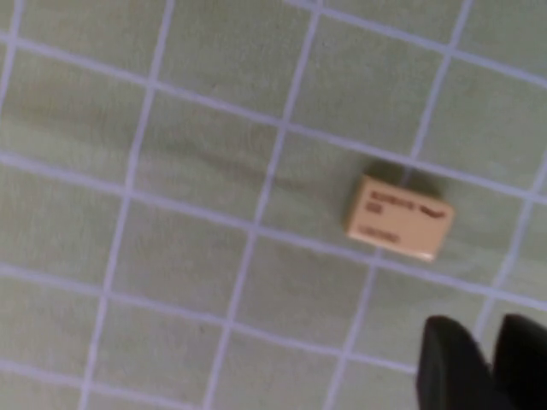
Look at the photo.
Grasp planning: width of the eraser? [centimetres]
2.3 centimeters

What length does the eraser have? [centimetres]
3.6 centimeters

